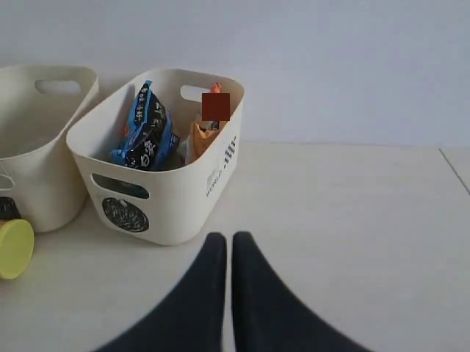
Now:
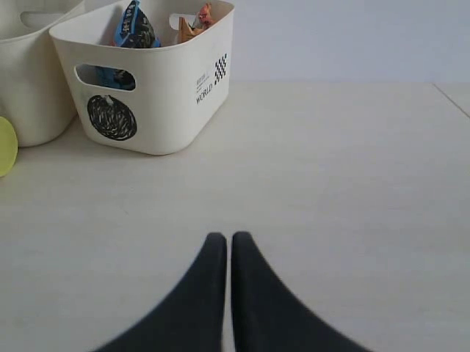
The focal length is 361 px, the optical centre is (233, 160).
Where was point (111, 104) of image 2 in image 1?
[125, 205]
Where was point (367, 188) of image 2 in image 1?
[369, 294]
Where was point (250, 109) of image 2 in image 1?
[258, 182]
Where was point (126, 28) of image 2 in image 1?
[139, 115]
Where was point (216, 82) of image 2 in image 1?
[225, 165]
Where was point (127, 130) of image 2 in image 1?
[139, 226]
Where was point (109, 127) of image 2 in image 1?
[122, 221]
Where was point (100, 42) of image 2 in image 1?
[113, 128]
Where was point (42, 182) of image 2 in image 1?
[60, 279]
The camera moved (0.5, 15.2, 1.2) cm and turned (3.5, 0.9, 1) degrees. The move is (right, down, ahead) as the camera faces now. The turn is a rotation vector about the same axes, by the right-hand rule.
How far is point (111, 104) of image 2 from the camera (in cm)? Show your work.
Match in image 1: (125, 205)
Lens distortion: small
With the camera's turn undone = (125, 205) rotated by (-3.5, -0.9, -1) degrees = (119, 230)
Disparity in y = 230 - 104 = 126 px
Pixels from centre = 230 - 160 = 70 px
Depth = (focal length · move down - pixels from centre · move ahead) / disparity = (361 · 15.2 - 70 · 1.2) / 126 = (5487.2 - 84) / 126 = 5403.2 / 126 = 42.9 cm
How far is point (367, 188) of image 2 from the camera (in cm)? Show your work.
Match in image 1: (369, 294)
Lens distortion: small
With the camera's turn undone = (369, 294) rotated by (-3.5, -0.9, -1) degrees = (368, 316)
Disparity in y = 316 - 188 = 128 px
Pixels from centre = 316 - 160 = 156 px
Depth = (focal length · move down - pixels from centre · move ahead) / disparity = (361 · 15.2 - 156 · 1.2) / 128 = (5487.2 - 187.2) / 128 = 5300 / 128 = 41.4 cm
